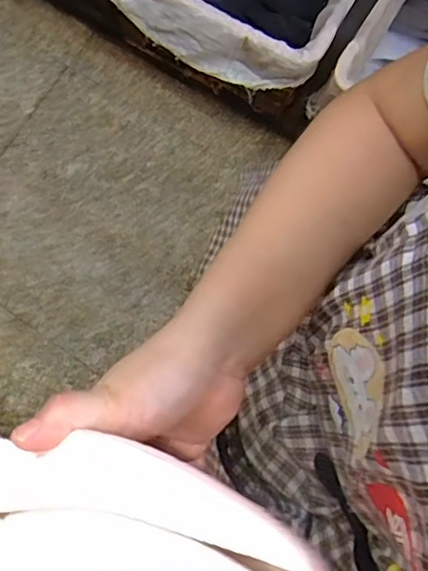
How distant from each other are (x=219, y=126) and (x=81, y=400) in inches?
49.36

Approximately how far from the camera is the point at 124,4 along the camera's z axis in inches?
40.25

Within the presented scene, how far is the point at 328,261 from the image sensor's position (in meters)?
0.347

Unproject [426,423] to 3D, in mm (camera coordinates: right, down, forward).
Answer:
(86, 54, 253)

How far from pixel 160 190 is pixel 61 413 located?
3.787ft

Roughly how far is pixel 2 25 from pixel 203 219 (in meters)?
0.761

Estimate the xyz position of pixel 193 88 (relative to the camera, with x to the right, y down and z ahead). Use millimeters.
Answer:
(-54, -533, 1436)

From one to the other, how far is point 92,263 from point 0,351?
0.299m

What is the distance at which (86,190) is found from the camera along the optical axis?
138.2cm

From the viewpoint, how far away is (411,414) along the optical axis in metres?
0.257

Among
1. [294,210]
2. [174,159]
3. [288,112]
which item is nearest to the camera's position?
[294,210]

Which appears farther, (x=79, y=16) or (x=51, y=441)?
(x=79, y=16)

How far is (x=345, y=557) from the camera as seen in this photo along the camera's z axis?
46.5cm

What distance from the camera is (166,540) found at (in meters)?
0.242

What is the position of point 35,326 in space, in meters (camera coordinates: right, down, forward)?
(-0.426, 0.097, 1.303)

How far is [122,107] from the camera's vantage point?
1391 millimetres

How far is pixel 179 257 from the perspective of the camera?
4.453 feet

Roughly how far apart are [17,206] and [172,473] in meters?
1.223

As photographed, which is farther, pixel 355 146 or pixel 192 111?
pixel 192 111

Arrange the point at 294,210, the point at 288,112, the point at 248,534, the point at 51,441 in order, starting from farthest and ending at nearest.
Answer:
1. the point at 288,112
2. the point at 294,210
3. the point at 51,441
4. the point at 248,534

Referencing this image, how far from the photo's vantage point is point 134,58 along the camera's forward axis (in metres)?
1.410

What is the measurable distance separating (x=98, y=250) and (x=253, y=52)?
24.82 inches

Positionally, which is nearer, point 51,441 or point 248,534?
point 248,534
